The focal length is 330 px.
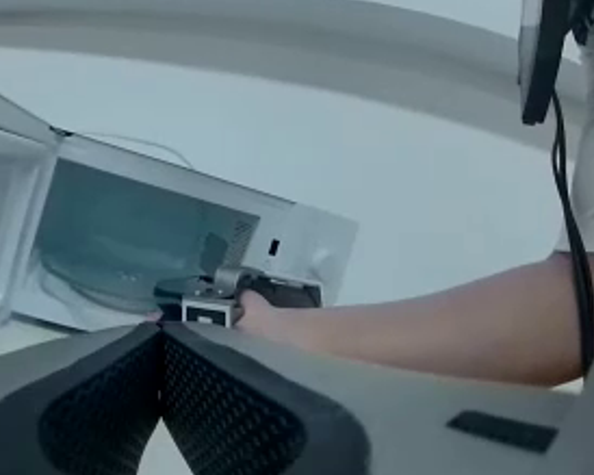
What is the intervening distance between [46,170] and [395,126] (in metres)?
0.749

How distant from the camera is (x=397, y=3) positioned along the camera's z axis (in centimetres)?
62.1

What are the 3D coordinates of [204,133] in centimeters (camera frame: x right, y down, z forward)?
(-22.2, -26.2, 78.0)

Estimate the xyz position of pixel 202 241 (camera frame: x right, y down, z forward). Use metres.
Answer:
(-0.185, 0.012, 0.649)

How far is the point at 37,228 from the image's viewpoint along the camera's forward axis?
1.017ft

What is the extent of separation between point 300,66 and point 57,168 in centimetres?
66.2

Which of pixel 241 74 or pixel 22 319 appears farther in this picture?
pixel 241 74

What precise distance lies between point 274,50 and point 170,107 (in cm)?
31.7

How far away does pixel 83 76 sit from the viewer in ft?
2.486

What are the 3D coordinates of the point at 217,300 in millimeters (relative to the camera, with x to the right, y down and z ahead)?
(-63, 54, 272)

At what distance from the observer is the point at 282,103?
78.2 centimetres

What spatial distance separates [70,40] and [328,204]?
3.136 feet

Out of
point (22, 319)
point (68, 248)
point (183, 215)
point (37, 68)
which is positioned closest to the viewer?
point (22, 319)

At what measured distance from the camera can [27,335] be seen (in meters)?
0.306

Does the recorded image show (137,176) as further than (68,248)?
No

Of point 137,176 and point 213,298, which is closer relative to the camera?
point 213,298

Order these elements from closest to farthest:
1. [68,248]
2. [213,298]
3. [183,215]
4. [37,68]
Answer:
[213,298]
[68,248]
[183,215]
[37,68]

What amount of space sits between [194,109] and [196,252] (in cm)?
38.9

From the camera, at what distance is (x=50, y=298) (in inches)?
13.07

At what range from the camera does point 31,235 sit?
293mm

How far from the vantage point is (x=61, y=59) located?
2.467ft

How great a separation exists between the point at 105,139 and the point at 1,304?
2.175 feet

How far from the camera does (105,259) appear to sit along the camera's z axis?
57.4 centimetres
